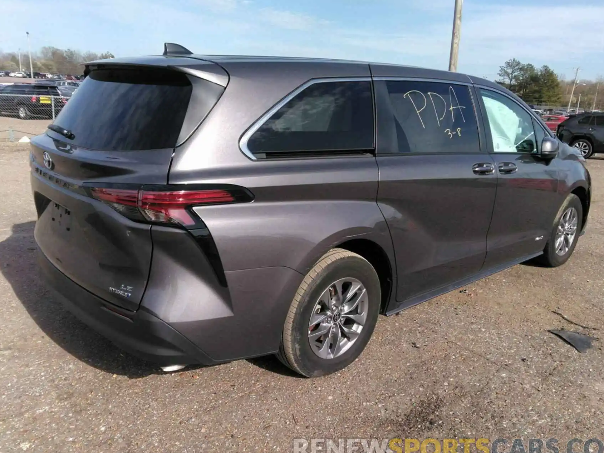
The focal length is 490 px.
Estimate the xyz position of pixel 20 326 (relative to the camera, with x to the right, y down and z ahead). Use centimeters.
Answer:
(-199, 71, 349)

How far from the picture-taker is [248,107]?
2524 millimetres

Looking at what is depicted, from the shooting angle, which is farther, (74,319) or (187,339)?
(74,319)

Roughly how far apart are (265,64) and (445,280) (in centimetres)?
209

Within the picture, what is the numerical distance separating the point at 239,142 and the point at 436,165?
5.12 feet

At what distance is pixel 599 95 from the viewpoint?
66419mm

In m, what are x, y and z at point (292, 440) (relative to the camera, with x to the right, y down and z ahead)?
(-0.05, 1.09, 2.53)

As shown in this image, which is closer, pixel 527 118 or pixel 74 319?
pixel 74 319

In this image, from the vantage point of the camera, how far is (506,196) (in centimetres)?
403

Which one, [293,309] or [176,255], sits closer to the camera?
[176,255]

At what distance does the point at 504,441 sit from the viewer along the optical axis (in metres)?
2.60

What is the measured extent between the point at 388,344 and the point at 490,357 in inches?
27.5

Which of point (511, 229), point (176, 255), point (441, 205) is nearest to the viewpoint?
point (176, 255)

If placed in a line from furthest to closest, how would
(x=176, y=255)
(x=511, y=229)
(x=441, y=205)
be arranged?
(x=511, y=229), (x=441, y=205), (x=176, y=255)

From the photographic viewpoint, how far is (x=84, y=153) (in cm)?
261

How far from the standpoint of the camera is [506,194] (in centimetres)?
402

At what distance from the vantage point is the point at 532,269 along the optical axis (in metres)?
5.17

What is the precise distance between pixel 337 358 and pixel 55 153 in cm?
206

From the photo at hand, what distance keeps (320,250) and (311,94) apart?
893mm

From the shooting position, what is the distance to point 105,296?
2.52 metres

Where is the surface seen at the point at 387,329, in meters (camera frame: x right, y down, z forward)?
(0.65, 0.78, 3.74)

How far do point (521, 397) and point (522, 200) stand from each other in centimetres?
187

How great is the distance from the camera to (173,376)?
303 centimetres
